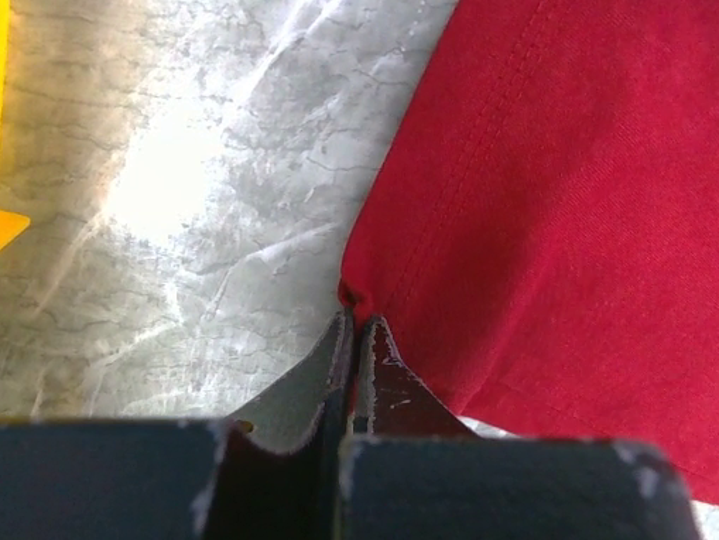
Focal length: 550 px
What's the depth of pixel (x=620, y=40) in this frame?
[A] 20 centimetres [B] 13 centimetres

[B] 13 centimetres

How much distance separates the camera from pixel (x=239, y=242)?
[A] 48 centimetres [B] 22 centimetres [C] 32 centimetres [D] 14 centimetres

[D] 14 centimetres

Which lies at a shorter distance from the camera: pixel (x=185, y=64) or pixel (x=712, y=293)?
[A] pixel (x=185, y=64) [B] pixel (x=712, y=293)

[A] pixel (x=185, y=64)

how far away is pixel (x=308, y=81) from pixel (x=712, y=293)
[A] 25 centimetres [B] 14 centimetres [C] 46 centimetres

[B] 14 centimetres

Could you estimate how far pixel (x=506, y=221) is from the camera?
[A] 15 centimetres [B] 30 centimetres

[A] 15 centimetres

